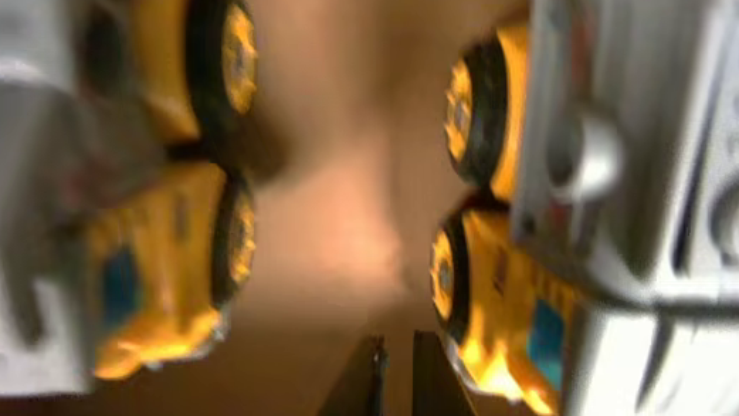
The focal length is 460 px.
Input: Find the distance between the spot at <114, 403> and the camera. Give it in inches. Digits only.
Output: 5.9
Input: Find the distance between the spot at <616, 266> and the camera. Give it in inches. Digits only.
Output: 2.6
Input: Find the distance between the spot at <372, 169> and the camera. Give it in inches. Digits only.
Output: 5.1
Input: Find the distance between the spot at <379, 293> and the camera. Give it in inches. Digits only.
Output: 5.6
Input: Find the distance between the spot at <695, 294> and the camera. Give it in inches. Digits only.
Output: 2.5
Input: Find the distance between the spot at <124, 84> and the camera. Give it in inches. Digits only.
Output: 3.3
